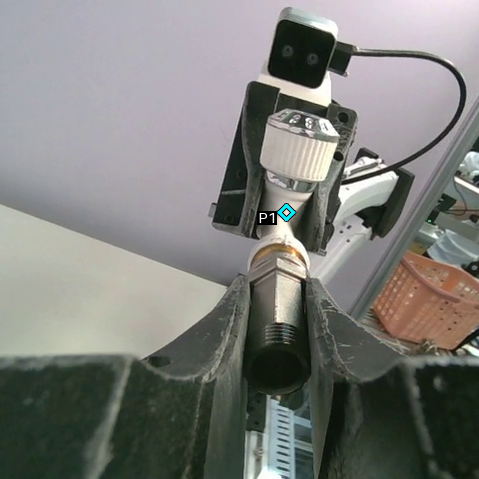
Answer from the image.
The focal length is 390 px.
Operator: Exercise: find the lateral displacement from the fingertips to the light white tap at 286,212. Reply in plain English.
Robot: 4 mm right, roughly.
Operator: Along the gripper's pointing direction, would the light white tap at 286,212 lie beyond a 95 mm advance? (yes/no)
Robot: no
